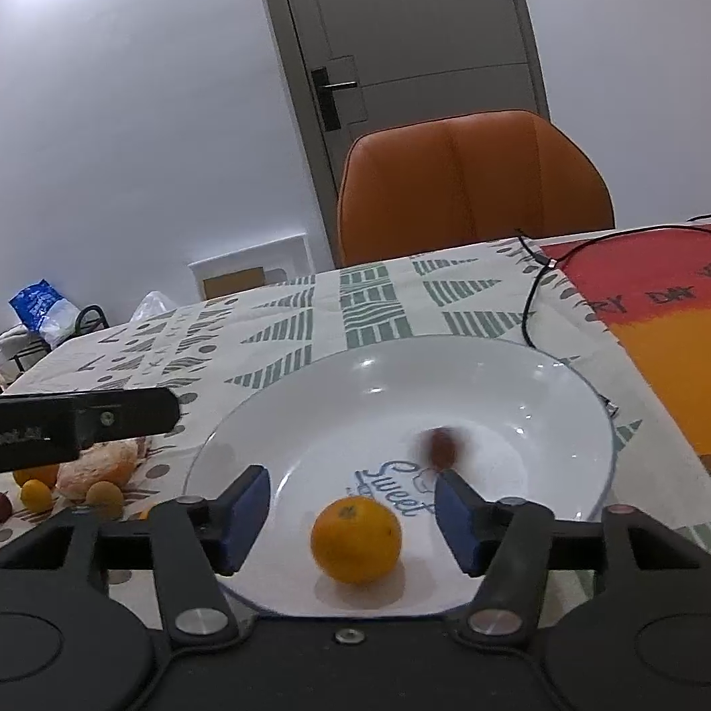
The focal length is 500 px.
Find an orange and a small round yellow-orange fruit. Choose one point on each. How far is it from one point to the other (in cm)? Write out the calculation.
Orange: pixel (356, 537), depth ≈ 18.6 cm
Small round yellow-orange fruit: pixel (35, 495), depth ≈ 29.0 cm
Difference in the image plane ≈ 22.4 cm
Depth difference = 29.0 − 18.6 = 10.4 cm
Total distance = √(difference in the image plane² + depth difference²) = √(22.4² + 10.4²) = 24.7 cm
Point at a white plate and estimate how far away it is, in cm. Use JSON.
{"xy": [341, 425], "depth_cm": 29.5}
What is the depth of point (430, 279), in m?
0.499
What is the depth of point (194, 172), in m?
1.671
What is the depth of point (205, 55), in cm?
147.5
